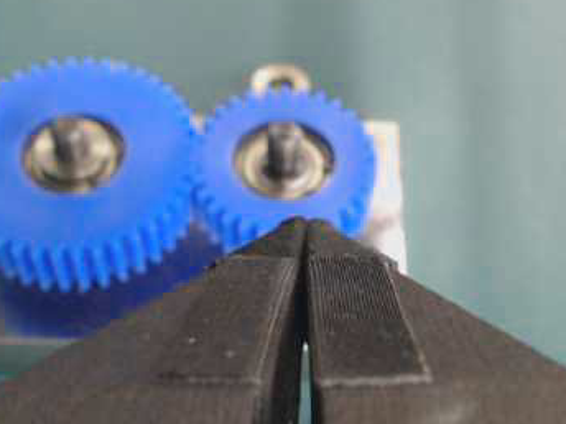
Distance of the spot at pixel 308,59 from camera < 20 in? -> Yes
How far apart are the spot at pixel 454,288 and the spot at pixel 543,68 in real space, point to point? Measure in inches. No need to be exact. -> approx 4 in
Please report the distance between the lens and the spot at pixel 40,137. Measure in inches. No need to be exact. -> It's about 12 in away.
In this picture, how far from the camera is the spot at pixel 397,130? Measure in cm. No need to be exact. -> 39 cm.
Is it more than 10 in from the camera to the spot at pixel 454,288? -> Yes
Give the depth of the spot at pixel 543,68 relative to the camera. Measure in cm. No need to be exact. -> It's 41 cm away.
